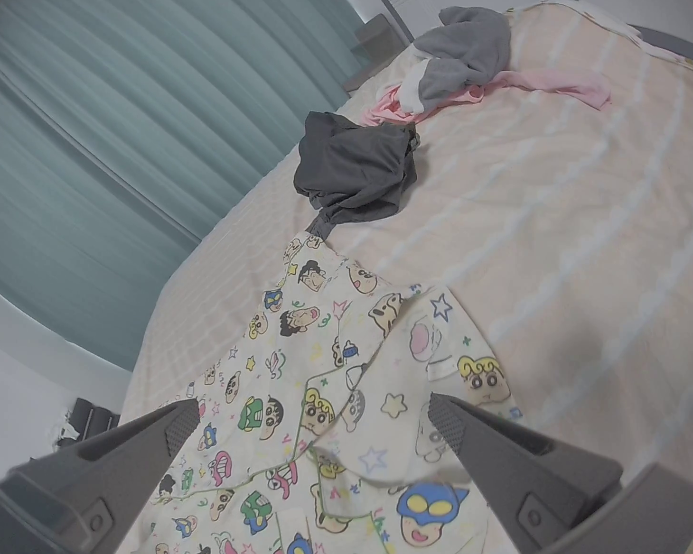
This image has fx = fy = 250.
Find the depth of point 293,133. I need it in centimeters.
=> Looks like 131.7 cm.
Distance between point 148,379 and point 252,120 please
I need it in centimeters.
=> Around 137.0 cm.
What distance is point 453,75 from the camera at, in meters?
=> Maybe 0.382 m.
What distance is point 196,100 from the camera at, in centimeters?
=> About 99.5 cm.
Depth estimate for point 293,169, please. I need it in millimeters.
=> About 851 mm from the camera.
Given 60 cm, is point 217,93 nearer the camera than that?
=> no
